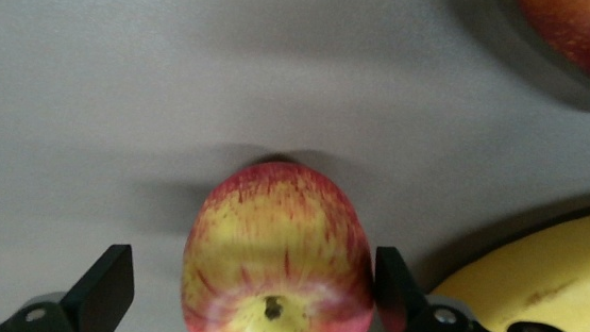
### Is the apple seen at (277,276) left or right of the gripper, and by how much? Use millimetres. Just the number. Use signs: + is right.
10

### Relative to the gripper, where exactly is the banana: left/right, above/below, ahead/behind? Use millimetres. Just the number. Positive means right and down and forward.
(121, 4, 0)

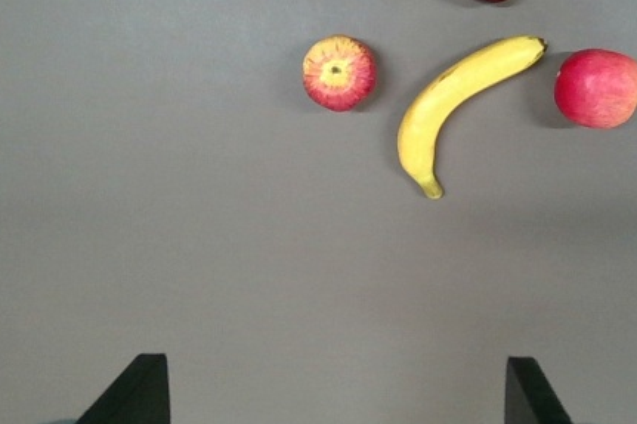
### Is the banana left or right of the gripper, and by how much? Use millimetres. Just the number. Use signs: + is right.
136

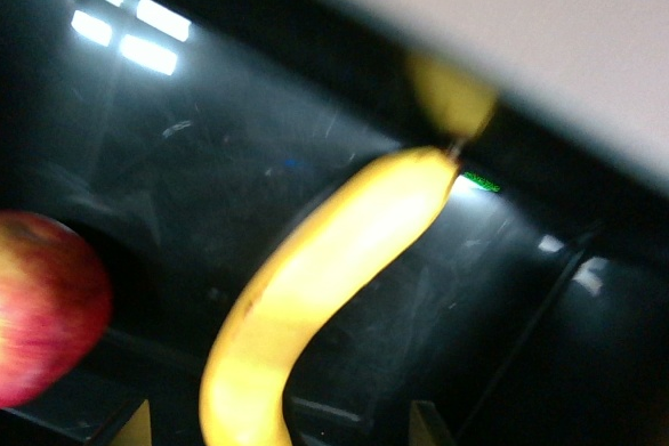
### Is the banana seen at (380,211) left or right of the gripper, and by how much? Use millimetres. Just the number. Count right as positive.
38

